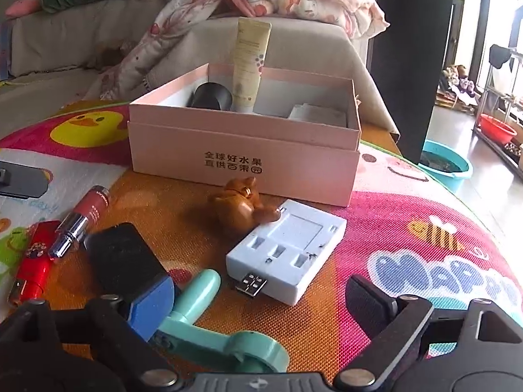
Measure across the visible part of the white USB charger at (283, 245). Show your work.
Actual span: about 4.9 cm
Opposite edges: (256, 227), (319, 271)
Apparent span = sqrt((319 - 256)^2 + (271 - 227)^2) = 77 px
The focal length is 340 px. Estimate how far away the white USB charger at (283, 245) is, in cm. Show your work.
Distance from the camera = focal length * actual span / apparent span = 340 * 4.9 / 77 = 21.6 cm
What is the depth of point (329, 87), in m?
0.412
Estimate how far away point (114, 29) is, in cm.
105.2
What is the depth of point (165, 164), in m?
0.294
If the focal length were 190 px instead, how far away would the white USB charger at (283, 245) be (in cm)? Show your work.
Distance from the camera = focal length * actual span / apparent span = 190 * 4.9 / 77 = 12.1 cm
